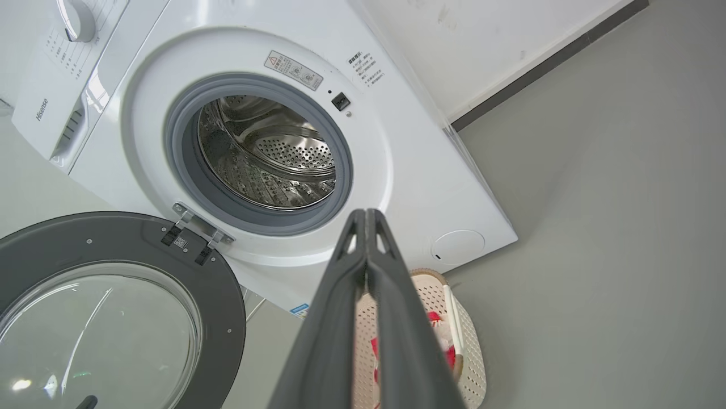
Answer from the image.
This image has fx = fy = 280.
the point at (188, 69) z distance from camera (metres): 0.41
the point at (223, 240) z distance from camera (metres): 0.63
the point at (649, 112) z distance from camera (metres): 0.58
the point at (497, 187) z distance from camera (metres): 0.75
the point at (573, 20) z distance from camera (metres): 0.81
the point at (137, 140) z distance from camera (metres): 0.49
